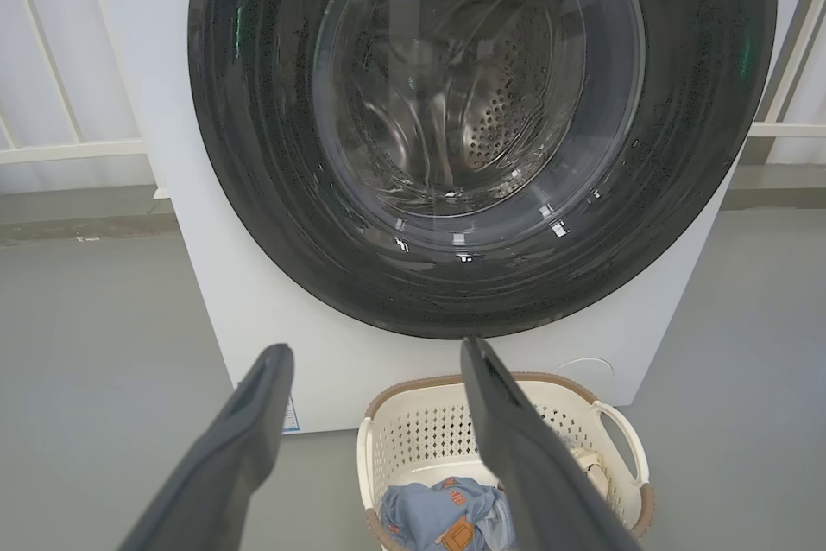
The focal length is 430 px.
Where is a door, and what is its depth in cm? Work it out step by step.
Position in the image: (252, 148)
Endpoints: (210, 157), (735, 157)
Size in pixels = 735 - 210 = 525 px
Physical size ≈ 46.3 cm
Distance = focal length * physical size / size in pixels = 430 * 46.3 / 525 = 37.9 cm
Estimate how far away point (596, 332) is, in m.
0.55
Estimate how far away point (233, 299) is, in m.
0.47
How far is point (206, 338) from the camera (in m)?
0.82
